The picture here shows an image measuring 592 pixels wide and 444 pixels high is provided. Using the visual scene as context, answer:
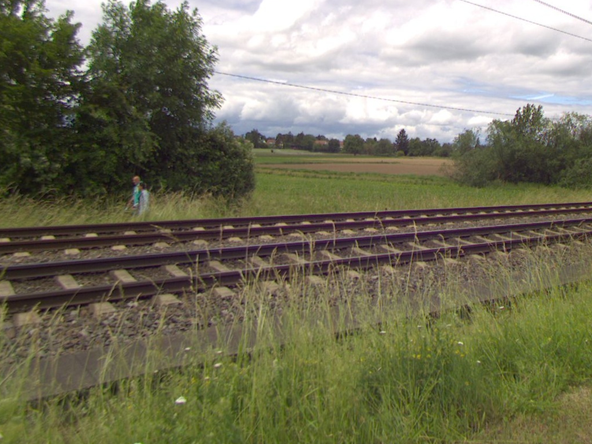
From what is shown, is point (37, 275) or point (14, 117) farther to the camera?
point (14, 117)

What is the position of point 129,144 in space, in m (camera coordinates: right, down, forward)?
(-5.29, -2.43, 19.01)

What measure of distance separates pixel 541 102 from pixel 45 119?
196 feet

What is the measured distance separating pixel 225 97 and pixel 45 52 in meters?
6.15

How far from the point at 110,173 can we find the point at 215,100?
4398 mm

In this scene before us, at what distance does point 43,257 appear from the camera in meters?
8.31

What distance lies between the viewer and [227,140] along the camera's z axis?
895 inches

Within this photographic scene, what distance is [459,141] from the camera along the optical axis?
70.1 meters

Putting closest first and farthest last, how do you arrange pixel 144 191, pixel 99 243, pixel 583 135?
pixel 99 243, pixel 144 191, pixel 583 135

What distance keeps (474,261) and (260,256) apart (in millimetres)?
3310

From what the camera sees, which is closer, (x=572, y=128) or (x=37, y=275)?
(x=37, y=275)

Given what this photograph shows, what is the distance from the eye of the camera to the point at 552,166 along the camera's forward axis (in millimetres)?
63514

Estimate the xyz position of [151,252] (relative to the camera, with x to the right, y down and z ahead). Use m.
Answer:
(-2.07, 0.40, 8.72)

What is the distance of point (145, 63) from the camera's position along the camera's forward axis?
19.0 m

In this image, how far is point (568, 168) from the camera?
61.5 metres

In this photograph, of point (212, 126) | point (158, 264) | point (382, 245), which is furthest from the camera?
point (212, 126)

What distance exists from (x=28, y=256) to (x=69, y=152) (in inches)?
455

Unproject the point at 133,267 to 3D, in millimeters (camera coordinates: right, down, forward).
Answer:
(-2096, 561, 7891)

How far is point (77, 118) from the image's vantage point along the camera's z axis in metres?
19.2

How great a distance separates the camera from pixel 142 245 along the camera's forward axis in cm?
971

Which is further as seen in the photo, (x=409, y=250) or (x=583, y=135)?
(x=583, y=135)

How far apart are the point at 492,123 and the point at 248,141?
2059 inches

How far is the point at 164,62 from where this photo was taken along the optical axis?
21.5 metres
